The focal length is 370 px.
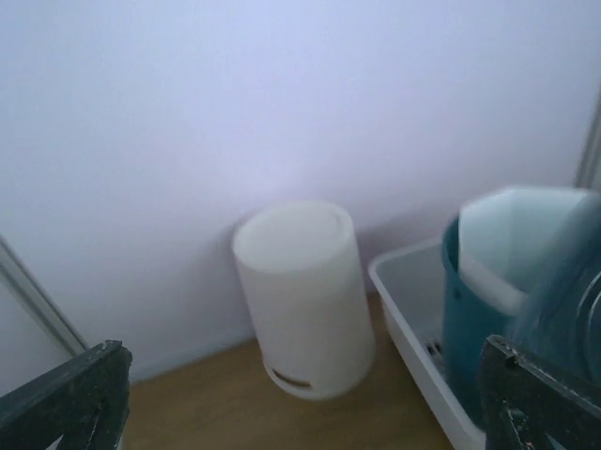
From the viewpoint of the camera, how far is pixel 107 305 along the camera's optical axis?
0.662 m

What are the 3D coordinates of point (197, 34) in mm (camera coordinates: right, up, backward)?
(-137, 263, -493)

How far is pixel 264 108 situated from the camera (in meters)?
0.573

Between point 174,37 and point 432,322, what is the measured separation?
0.651m

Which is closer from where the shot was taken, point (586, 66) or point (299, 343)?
point (299, 343)

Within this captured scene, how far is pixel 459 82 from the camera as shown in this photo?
66.1 cm

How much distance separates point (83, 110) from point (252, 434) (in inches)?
22.08

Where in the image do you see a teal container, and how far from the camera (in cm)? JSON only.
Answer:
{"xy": [470, 328], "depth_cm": 41.5}

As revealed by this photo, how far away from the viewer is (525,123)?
2.495 ft

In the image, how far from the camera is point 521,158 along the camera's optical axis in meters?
0.809

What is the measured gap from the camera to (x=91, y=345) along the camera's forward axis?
69.2 cm

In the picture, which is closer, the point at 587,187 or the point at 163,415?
the point at 163,415

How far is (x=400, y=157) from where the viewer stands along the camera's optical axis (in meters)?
0.704

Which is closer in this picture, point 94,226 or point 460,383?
point 460,383

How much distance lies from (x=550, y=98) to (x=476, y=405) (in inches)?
25.01

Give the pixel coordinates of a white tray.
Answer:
(408,314)

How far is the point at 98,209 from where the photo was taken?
1.875ft

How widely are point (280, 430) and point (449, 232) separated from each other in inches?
16.70

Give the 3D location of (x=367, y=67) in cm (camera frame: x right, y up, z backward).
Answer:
(11.1, 26.1, -59.4)
